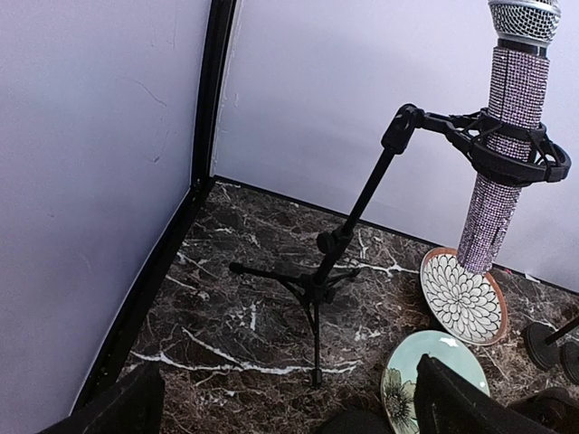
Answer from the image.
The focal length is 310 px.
Operator: Estimate, in the real 3D scene, the distance from the tripod stand at x=311, y=280 to the spot at x=40, y=268. Answer in millimetres. A rough figure will do. Number only.
Robot: 296
Operator: distance the spot at x=502, y=324 and the spot at x=536, y=198
Answer in millimetres. A rough figure will do. Number only.
Robot: 275
Operator: Please report the distance between the lens and the spot at x=502, y=324. Answer in millimetres. A rough figure will do. Number only.
Robot: 429
Operator: I want to know how far the spot at x=433, y=229 is from the spot at x=400, y=115. Answer in millimetres. A rough figure will do. Number only.
Robot: 458
Operator: quick q: the tripod stand at x=311, y=280 farther from cam than the spot at x=400, y=115? Reply YES or NO.
Robot: YES
Operator: distance camera the spot at x=536, y=198
Answer in millimetres. A rough figure will do. Number only.
Robot: 492
Operator: What depth does the camera see the spot at x=460, y=269 at (millimetres)? A rough figure will do. Number only.
Robot: 529
